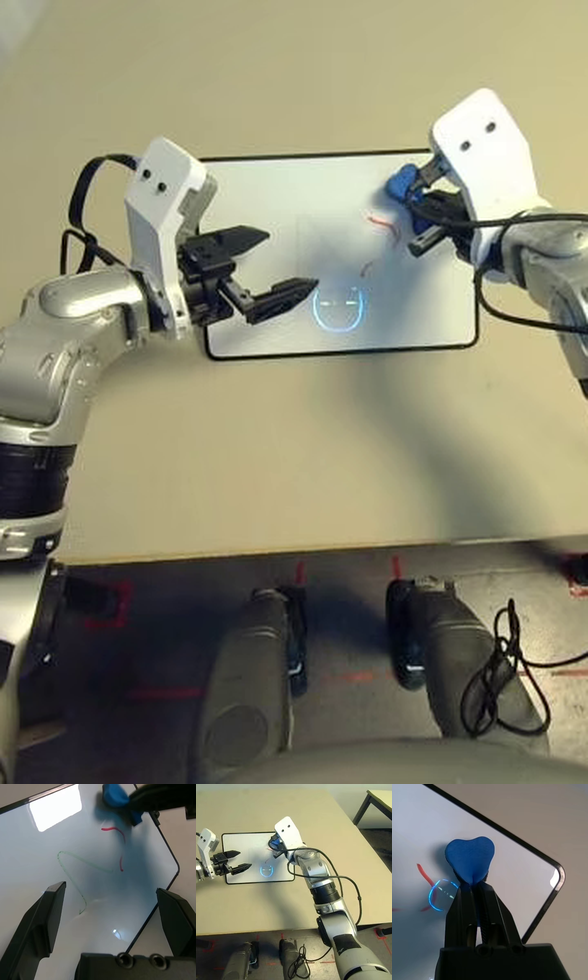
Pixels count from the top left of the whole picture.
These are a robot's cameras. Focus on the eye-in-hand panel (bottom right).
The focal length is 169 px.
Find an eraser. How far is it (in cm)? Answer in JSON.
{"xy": [470, 858], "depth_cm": 13.4}
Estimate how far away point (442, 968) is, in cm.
6.1
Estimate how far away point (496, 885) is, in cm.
19.2
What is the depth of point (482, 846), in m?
0.139
